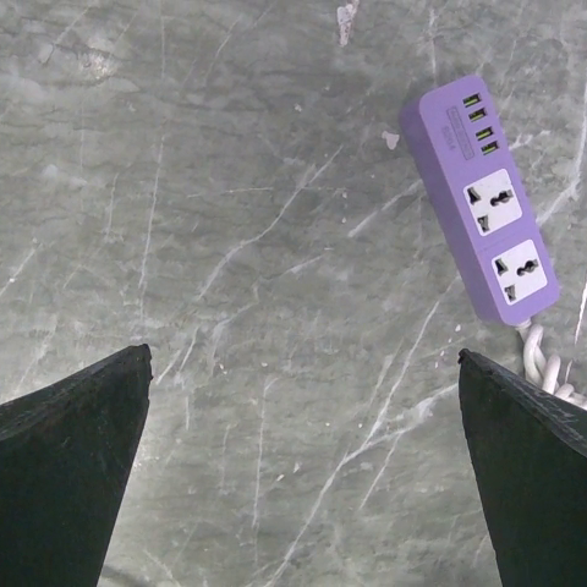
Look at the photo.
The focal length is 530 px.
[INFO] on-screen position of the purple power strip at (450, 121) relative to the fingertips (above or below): above
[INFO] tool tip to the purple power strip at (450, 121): 23.0 centimetres
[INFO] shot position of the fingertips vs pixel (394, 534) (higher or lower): higher
